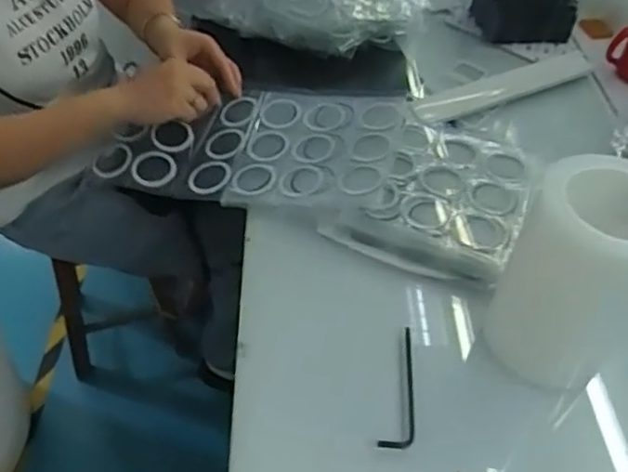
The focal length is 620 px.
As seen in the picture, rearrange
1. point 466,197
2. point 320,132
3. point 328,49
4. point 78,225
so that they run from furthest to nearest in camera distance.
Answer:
point 78,225 > point 328,49 > point 320,132 > point 466,197

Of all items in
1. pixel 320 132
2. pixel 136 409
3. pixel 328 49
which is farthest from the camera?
pixel 136 409

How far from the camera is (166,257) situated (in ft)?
3.33

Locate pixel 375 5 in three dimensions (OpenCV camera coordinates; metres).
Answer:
(0.088, -0.330, 0.890)

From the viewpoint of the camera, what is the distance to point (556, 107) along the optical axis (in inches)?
33.66

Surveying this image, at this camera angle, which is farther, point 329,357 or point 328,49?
point 328,49

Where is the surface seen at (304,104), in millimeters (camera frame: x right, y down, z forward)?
(-13, -170, 806)

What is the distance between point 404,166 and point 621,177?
26.7 cm

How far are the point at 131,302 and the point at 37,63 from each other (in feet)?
2.58

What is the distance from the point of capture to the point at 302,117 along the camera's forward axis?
2.562 ft

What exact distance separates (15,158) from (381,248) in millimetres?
448

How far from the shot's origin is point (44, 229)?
99.4 cm

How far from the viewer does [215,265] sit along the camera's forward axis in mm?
1007

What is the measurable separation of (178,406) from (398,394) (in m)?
0.84

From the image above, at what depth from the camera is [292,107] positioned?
2.618ft

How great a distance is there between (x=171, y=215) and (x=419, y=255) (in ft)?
1.41

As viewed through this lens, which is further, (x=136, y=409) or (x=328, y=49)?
(x=136, y=409)

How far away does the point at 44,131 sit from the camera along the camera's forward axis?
748 mm

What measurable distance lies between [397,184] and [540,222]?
0.19 m

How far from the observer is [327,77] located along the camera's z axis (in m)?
0.93

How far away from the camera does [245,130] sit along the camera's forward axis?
774 millimetres

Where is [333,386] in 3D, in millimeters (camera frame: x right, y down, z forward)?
(23, 173, 711)

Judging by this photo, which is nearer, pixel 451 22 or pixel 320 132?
pixel 320 132
